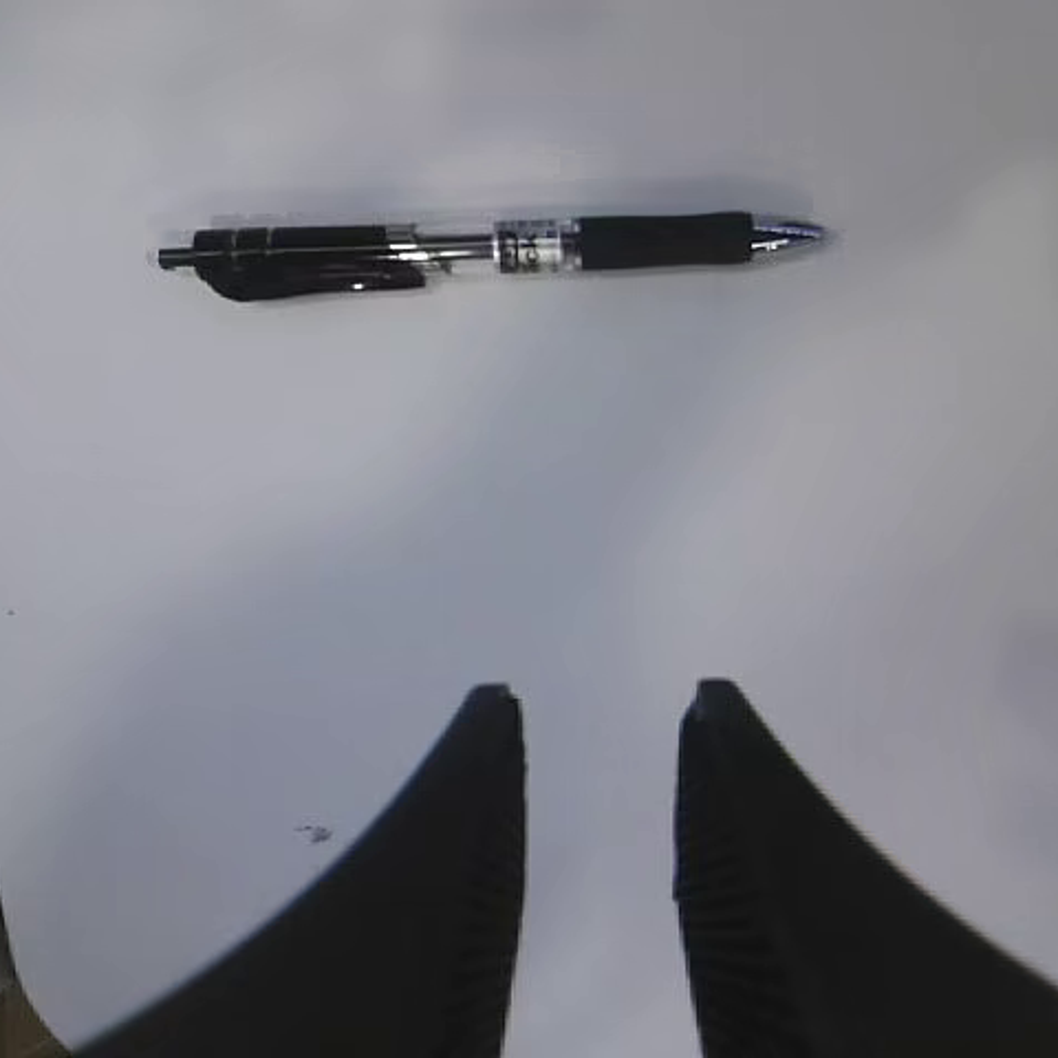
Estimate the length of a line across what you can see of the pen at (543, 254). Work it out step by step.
Real size ≈ 14.5 cm
Edge pixels: (162, 267), (812, 246)
Size in the image = √((812 − 162)² + (267 − 246)²) = 650 px
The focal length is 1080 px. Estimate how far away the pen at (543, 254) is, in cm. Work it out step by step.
Distance = focal length × real size ÷ size in the image = 1080 × 14.5 ÷ 650 = 24.1 cm
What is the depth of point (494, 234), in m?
0.236
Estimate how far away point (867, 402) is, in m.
0.254
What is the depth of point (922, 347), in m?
0.251
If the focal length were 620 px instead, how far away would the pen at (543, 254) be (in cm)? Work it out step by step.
Distance = focal length × real size ÷ size in the image = 620 × 14.5 ÷ 650 = 13.8 cm
